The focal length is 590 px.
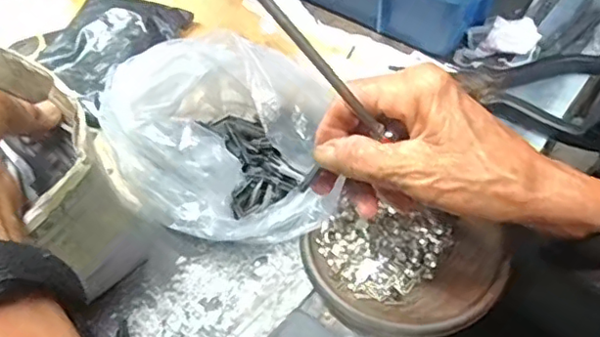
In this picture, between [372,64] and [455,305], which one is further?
[372,64]

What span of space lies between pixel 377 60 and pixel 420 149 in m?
0.19

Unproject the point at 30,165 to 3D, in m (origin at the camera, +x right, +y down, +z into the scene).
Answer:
(-0.140, -0.002, 0.308)

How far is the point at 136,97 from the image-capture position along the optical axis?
12.46 inches

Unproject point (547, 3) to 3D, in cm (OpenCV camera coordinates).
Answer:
(20.0, -13.3, 47.9)

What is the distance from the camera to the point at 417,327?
1.000 feet

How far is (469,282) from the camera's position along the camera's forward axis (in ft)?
1.06

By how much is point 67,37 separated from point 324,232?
259 millimetres

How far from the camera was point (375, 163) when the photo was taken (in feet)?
0.89

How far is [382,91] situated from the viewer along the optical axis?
0.908 ft

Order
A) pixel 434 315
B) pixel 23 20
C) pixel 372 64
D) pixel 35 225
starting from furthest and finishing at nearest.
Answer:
1. pixel 23 20
2. pixel 372 64
3. pixel 434 315
4. pixel 35 225

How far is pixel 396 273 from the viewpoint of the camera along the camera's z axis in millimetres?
330

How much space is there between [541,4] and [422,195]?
0.958 ft

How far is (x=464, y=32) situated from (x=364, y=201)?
0.689ft

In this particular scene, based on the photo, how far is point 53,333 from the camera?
19.6 cm

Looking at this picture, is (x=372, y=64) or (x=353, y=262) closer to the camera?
(x=353, y=262)

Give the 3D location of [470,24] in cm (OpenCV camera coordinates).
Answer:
(12.7, -10.8, 44.4)

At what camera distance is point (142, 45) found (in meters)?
0.44

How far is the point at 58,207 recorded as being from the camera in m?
0.27

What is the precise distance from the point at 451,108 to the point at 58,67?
306 mm

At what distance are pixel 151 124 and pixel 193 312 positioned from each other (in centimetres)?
10.5

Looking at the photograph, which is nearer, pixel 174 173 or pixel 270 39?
pixel 174 173

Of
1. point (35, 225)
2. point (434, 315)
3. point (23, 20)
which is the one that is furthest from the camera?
point (23, 20)
